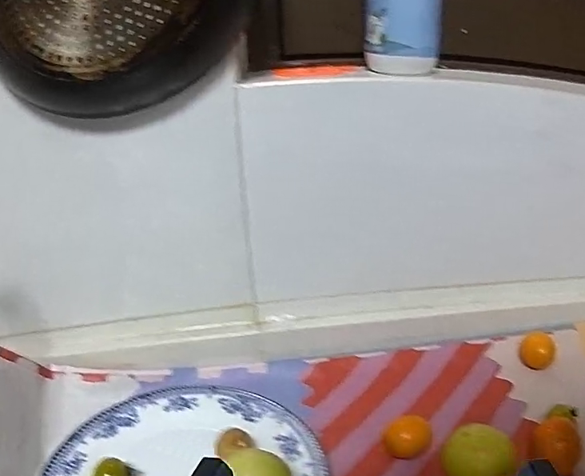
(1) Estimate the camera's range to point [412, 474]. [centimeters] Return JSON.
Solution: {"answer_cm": 30.1}
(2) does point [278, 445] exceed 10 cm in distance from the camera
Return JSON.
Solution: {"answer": true}
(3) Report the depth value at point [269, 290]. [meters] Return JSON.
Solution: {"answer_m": 0.419}
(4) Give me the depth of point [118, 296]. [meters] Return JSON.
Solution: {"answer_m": 0.412}
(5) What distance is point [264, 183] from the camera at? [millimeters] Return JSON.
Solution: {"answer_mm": 385}
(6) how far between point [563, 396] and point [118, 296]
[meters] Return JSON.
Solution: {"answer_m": 0.397}
